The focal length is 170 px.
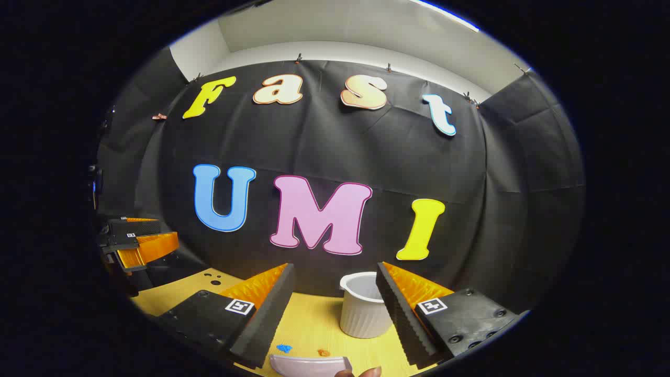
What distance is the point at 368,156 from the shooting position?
0.615 meters

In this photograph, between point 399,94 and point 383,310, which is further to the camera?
point 399,94

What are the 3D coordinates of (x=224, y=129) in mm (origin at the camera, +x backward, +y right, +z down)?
(-602, -523, -335)

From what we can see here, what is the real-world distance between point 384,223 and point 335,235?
197 mm

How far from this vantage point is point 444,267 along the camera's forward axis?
2.028ft

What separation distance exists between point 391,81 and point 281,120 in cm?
58.1

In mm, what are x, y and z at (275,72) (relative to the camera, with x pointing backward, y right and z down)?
(-626, -326, -728)

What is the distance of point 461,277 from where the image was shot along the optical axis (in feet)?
1.924

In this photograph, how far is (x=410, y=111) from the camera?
0.620 metres

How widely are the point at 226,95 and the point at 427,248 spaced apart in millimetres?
1322

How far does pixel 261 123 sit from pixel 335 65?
1.659 feet

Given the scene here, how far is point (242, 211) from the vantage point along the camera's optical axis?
0.601m

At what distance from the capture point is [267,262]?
613mm

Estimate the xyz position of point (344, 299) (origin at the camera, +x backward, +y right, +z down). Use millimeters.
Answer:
(-394, 25, 353)

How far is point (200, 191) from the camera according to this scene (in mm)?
580

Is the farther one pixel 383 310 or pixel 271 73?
pixel 271 73

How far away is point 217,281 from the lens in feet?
1.764

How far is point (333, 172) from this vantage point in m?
0.611

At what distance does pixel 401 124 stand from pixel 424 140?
0.409 ft

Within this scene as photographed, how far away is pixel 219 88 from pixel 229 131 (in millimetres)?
426
